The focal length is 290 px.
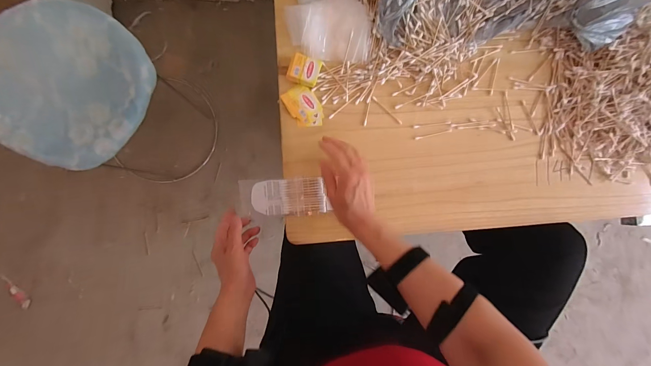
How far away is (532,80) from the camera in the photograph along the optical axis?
1.722 feet

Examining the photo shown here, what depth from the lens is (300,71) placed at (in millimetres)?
463

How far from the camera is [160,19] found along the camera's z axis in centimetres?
92.3

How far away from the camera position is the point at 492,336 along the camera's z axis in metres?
0.284

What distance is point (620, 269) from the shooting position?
1.041 m

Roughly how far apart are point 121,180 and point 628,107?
1.243 meters

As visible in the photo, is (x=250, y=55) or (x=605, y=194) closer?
(x=605, y=194)

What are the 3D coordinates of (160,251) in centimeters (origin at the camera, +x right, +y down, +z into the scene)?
(-53.8, 22.3, 92.8)

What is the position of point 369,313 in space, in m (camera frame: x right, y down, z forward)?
(0.077, 0.230, 0.504)

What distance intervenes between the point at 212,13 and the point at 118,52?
0.515 metres

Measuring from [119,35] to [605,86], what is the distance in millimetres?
880

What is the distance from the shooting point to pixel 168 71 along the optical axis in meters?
0.963

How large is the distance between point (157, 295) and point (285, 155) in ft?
2.558

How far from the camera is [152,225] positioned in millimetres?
916

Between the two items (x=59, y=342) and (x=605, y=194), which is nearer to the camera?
(x=605, y=194)

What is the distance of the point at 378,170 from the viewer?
0.490m

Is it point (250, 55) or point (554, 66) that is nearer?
point (554, 66)

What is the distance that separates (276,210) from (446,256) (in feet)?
2.486

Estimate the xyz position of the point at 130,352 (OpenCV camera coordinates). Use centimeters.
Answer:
(-63.2, 54.8, 92.3)

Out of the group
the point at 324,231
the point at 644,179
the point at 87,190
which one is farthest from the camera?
the point at 87,190

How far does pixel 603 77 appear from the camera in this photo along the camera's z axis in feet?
1.640

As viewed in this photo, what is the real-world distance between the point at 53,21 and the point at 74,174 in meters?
0.510

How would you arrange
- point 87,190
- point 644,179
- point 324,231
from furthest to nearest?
point 87,190, point 644,179, point 324,231
